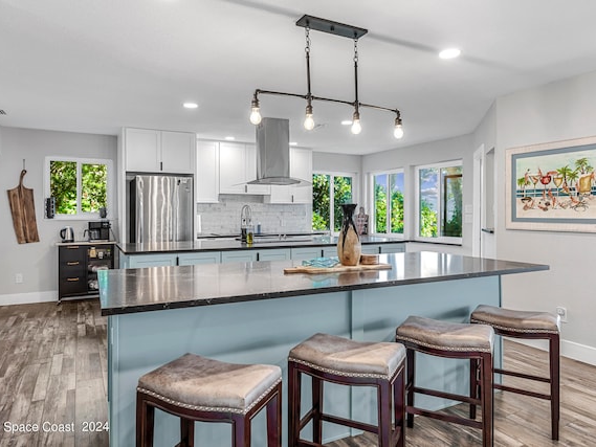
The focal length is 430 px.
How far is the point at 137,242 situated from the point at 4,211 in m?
1.90

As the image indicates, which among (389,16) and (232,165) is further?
(232,165)

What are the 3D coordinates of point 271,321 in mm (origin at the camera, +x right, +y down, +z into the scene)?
(-126, 474, 2044)

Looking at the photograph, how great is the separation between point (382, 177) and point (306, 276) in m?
6.19

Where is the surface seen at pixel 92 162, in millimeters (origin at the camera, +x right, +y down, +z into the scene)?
(-2987, -884, 6172)

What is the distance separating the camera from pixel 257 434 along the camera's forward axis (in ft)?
6.57

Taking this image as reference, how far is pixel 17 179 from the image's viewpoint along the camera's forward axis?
5728 mm

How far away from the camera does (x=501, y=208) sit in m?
4.21

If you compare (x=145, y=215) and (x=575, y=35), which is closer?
(x=575, y=35)

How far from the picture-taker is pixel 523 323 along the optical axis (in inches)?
90.1

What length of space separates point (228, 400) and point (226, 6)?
2033 millimetres

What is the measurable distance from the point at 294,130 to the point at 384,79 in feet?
7.77

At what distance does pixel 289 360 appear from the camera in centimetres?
179

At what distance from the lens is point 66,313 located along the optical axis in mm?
5177

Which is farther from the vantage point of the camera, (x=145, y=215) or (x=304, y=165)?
(x=304, y=165)

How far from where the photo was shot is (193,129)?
5.69m

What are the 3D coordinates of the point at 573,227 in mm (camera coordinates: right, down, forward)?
(2286, 35, 3536)

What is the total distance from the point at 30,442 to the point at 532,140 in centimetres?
433

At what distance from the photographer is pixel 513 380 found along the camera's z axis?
3.07 metres

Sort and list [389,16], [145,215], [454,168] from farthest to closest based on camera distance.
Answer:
[454,168]
[145,215]
[389,16]

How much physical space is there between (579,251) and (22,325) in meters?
5.51

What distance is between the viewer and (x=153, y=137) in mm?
5657

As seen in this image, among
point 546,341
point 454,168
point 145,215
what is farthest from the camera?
point 454,168
